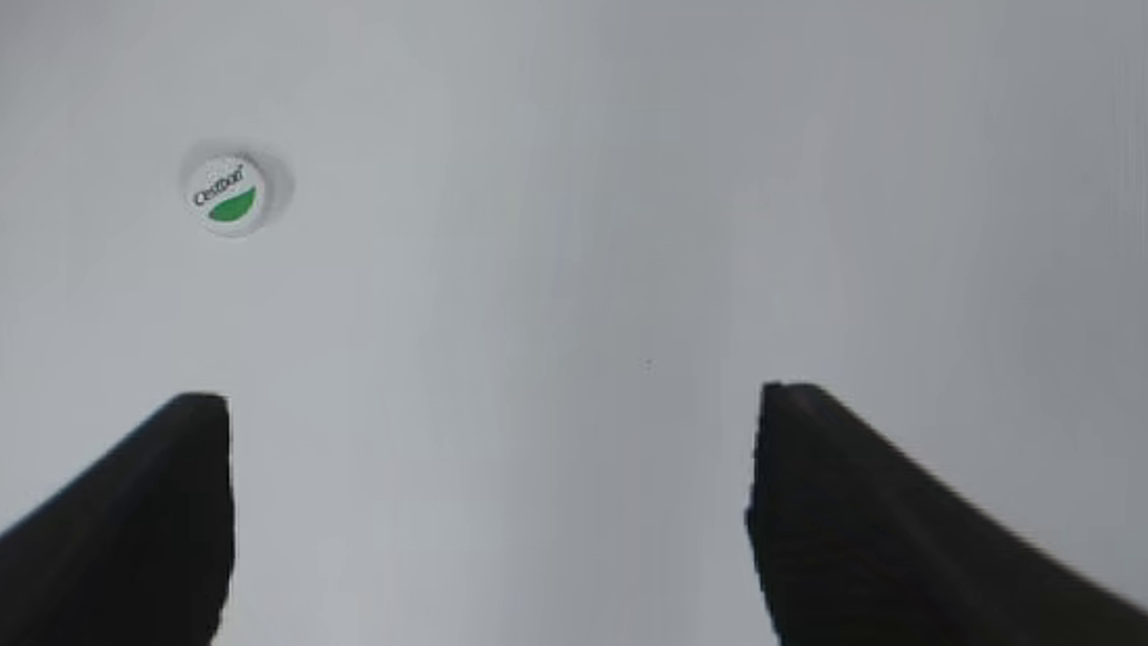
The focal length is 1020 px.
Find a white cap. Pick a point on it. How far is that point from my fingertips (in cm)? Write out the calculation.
Where the fingertips would meet: at (501, 468), depth: about 12.1 cm
White cap: at (226, 188), depth: about 39.1 cm
Forward = object depth - fingertip depth = 39.1 - 12.1 = 27.0 cm
Right of the fingertips: about -10.8 cm
Down from the fingertips: about -5.0 cm
Distance = sqrt(forward^2 + right^2 + down^2) = sqrt(27.0^2 + (-10.8)^2 + (-5.0)^2) = 29.5 cm
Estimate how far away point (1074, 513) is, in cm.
40.9
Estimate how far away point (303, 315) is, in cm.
39.9
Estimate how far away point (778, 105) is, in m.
0.422
